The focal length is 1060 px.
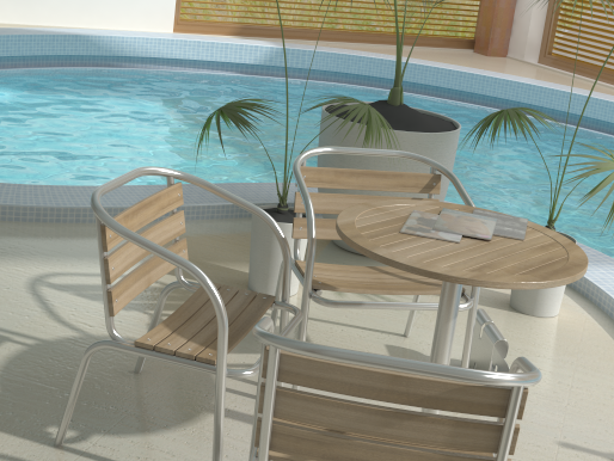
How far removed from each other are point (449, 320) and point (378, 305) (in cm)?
45

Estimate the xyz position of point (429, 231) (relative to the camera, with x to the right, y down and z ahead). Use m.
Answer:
(0.34, 0.00, 2.98)

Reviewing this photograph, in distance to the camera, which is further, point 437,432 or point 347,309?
point 347,309

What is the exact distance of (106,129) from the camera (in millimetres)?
7916

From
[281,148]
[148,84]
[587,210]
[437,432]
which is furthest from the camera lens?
[148,84]

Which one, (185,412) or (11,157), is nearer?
(185,412)

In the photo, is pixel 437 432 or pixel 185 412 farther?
pixel 185 412

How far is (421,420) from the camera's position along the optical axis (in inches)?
87.5

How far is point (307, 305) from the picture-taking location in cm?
345

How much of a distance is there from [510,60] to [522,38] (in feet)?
0.97

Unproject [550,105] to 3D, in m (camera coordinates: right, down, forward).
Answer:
(2.42, -1.25, 10.57)

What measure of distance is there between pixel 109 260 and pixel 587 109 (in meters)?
8.27

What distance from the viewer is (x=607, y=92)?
443 inches

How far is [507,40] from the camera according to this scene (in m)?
13.1

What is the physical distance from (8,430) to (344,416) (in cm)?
128

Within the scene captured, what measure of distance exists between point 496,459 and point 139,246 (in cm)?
108

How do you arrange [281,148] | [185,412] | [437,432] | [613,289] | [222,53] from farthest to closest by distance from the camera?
[222,53], [281,148], [613,289], [185,412], [437,432]

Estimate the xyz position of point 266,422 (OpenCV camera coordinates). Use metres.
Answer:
(-0.08, 0.40, 2.26)

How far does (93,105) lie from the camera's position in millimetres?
8669

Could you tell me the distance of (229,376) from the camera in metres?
2.83

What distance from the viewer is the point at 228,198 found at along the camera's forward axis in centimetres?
331

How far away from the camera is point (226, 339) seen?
9.12 ft

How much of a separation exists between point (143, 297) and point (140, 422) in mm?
1000
